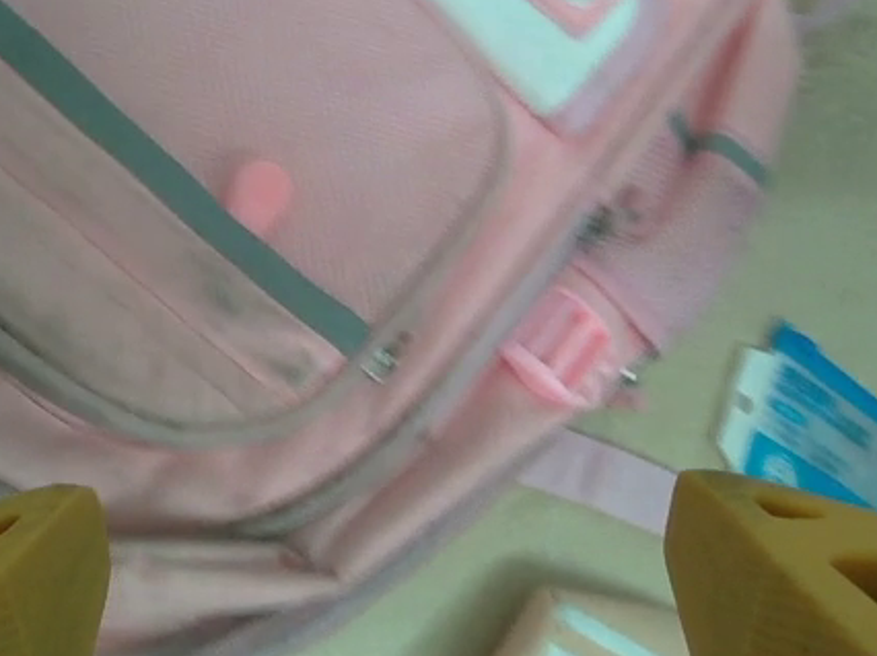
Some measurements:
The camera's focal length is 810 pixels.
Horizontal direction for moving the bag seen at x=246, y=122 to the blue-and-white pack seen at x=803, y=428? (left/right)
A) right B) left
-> A)
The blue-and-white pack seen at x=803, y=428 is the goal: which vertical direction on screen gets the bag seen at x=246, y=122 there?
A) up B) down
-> B)
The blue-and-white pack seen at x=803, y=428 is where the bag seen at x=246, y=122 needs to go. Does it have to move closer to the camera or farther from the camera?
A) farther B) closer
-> A)
